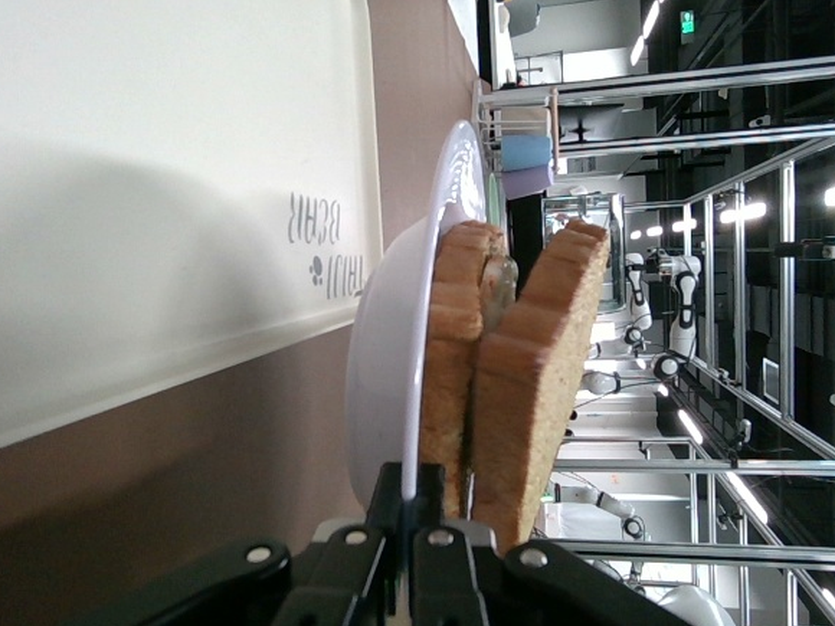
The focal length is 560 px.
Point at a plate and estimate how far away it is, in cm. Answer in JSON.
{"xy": [389, 327], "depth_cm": 16.6}
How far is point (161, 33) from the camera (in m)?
0.22
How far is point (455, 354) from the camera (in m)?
0.16
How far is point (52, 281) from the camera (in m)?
0.16
